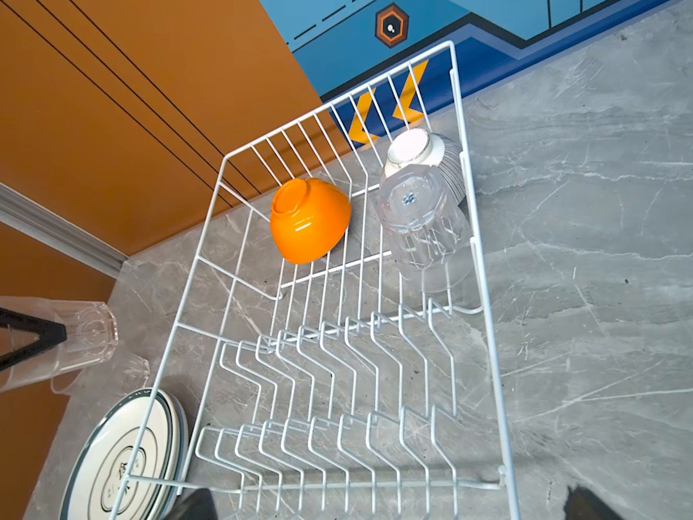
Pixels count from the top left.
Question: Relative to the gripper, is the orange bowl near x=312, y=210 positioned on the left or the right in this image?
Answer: left

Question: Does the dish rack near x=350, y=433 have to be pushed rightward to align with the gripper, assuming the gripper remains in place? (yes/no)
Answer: yes

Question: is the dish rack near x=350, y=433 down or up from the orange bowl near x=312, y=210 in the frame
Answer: down

